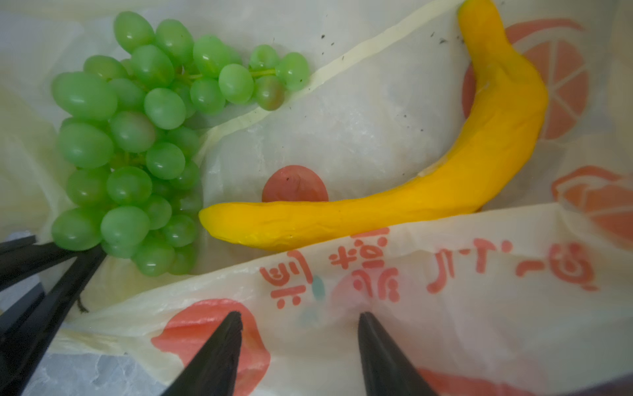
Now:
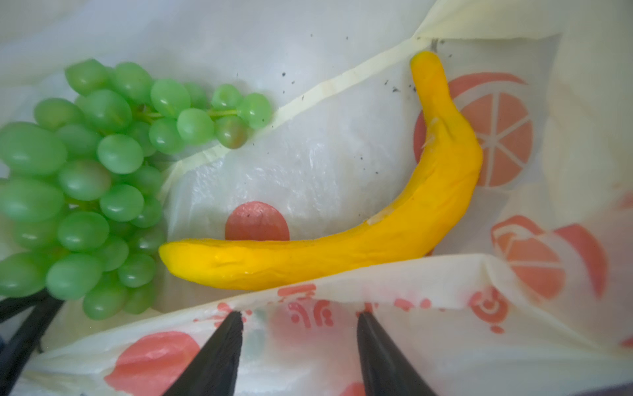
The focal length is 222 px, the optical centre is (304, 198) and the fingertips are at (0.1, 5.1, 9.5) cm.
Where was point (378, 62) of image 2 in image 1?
[423, 14]
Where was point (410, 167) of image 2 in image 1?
[459, 122]
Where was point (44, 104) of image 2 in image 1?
[93, 59]
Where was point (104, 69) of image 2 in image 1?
[148, 25]
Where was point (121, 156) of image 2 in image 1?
[167, 110]
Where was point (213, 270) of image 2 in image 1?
[257, 228]
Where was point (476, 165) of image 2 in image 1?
[542, 104]
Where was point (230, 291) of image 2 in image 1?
[275, 250]
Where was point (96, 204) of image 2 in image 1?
[142, 160]
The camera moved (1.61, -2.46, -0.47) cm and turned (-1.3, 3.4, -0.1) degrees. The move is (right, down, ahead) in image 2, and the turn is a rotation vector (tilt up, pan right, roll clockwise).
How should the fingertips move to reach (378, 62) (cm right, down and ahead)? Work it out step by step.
Match in image 1: (423, 14)
Lens distortion: small
Without the rotation = (423, 14) rotated by (1.3, -3.4, 0.1) degrees = (409, 11)
Parallax in y = 11 - 62 = -51 px
Pixels from centre = 11 - 198 = -187 px
Depth = (focal length × move down - pixels from centre × move ahead) / parallax = (222 × (-2.46) - (-187) × (-0.47)) / (-51) = (-546.12 - 87.89) / (-51) = -634.01 / (-51) = 12.4 cm
Right of the camera ≈ 4.2 cm
Down from the camera ≈ -7.1 cm
From the fingertips = (right, down, depth) - fingertips = (4.2, -7.1, 12.4) - (0.1, 5.1, 9.5) = (4.1, -12.2, 2.9) cm
Between the fingers? no
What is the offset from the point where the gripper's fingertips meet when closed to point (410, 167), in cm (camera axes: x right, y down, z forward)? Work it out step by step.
Match in image 1: (459, 122)
Lens distortion: small
Without the rotation = (459, 122) rotated by (1.3, -3.4, 0.1) degrees = (441, 120)
Parallax in y = 120 - 167 = -47 px
Pixels from centre = 120 - 198 = -78 px
Depth = (focal length × move down - pixels from centre × move ahead) / parallax = (222 × (-2.46) - (-78) × (-0.47)) / (-47) = (-546.12 - 36.66) / (-47) = -582.78 / (-47) = 12.4 cm
Right of the camera ≈ 6.0 cm
Down from the camera ≈ -1.6 cm
From the fingertips = (right, down, depth) - fingertips = (6.0, -1.6, 12.4) - (0.1, 5.1, 9.5) = (5.9, -6.7, 2.9) cm
Between the fingers? no
